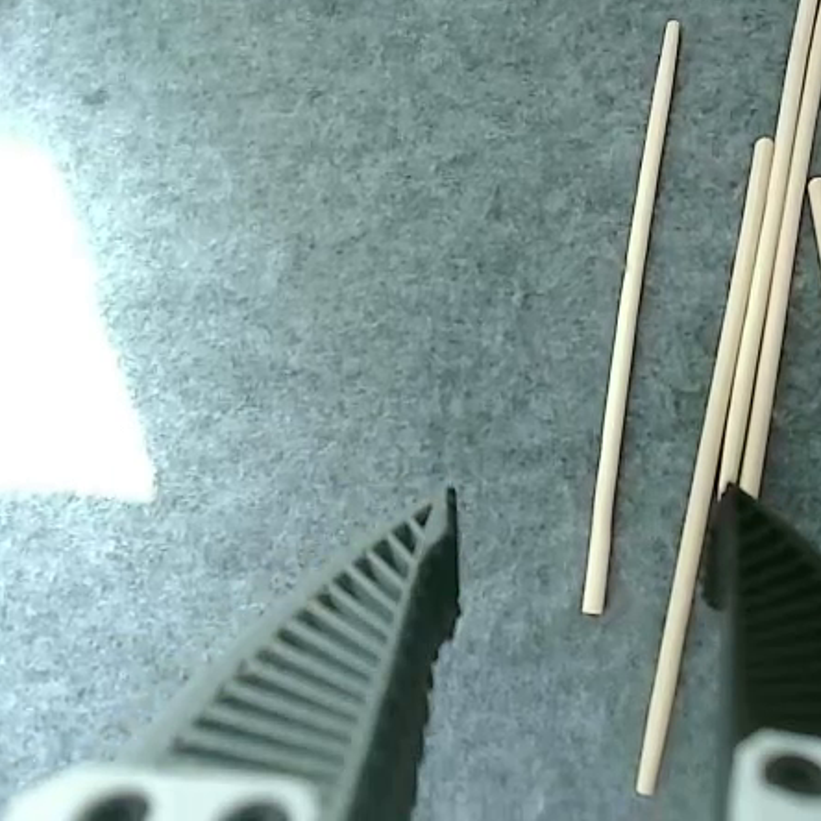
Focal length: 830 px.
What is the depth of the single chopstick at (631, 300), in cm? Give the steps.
True span ≈ 19.3 cm
Edge pixels: (590, 615), (668, 23)
Span in the image = √((668 - 590)² + (615 - 23)²) = 597 px
Distance from the camera = focal length · true span / span in the image = 830 · 19.3 / 597 = 26.8 cm
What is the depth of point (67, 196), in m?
0.305
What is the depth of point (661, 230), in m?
0.264
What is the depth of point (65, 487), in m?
0.273
